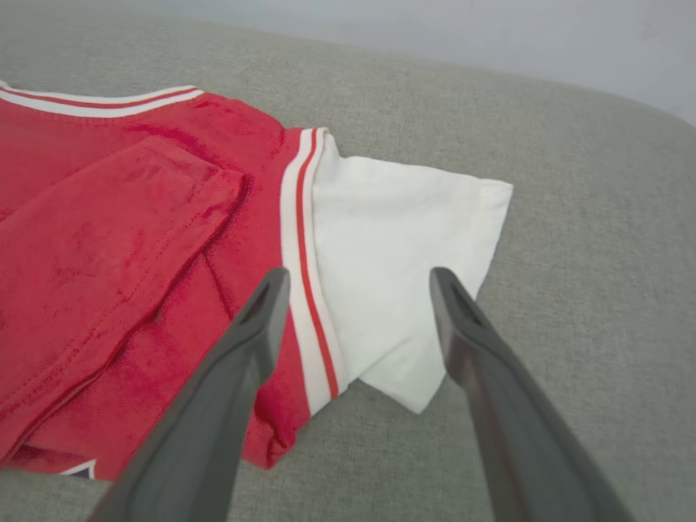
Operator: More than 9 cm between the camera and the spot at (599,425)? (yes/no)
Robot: yes
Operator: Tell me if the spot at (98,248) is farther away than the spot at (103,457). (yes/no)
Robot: yes
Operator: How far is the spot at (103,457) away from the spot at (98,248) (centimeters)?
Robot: Straight line: 9.6 cm.
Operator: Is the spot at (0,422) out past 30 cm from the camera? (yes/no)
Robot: no
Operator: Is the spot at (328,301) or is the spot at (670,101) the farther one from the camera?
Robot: The more distant is the spot at (670,101).
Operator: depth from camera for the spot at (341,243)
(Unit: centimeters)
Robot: Roughly 18.9 cm.
